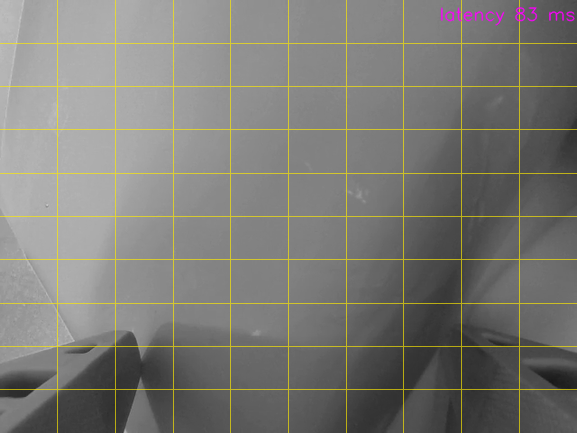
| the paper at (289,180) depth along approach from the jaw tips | 1.7 cm. |
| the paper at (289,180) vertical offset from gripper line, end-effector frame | 4.0 cm up. |
